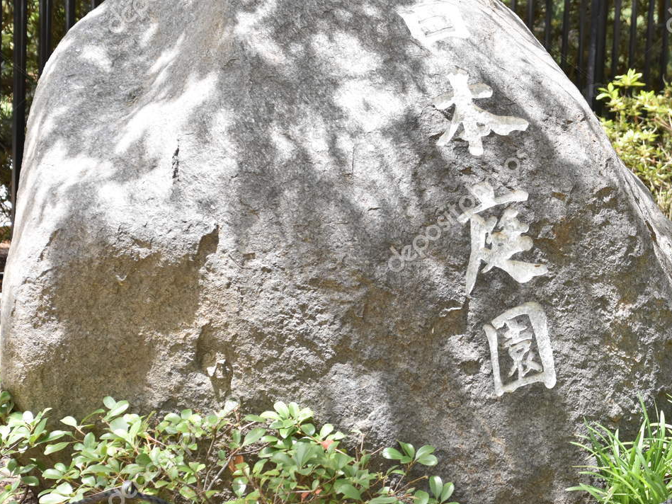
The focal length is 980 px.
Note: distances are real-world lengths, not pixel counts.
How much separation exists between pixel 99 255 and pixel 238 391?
0.64m

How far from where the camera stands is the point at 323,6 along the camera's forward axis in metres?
3.57

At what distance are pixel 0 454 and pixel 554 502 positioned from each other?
191 cm

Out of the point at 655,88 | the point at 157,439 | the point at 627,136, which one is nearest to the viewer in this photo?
the point at 157,439

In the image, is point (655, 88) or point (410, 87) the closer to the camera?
point (410, 87)

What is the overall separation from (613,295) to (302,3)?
59.5 inches

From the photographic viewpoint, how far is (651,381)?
345cm

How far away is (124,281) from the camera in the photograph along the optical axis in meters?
3.30

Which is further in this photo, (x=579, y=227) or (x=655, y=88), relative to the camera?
(x=655, y=88)

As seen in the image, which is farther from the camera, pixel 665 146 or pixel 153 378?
pixel 665 146

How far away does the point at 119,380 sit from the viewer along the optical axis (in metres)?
3.34

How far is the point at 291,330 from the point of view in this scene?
3184 millimetres

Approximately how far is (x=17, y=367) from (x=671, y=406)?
2347 mm

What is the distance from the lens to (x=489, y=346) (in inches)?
127

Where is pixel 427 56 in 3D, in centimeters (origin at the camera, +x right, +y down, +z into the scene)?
(32, -69, 349)

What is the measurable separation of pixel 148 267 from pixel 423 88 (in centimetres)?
112

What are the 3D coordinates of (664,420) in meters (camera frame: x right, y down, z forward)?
(1.19, 0.61, 3.47)

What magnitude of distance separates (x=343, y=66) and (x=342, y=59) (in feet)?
0.09

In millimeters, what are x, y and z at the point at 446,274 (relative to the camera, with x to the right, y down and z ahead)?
(369, 74, 3253)

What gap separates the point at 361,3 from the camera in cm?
359

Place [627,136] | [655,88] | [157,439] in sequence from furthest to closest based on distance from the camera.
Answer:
[655,88] → [627,136] → [157,439]

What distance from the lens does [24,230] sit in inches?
140

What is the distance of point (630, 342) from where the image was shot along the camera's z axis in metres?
3.39
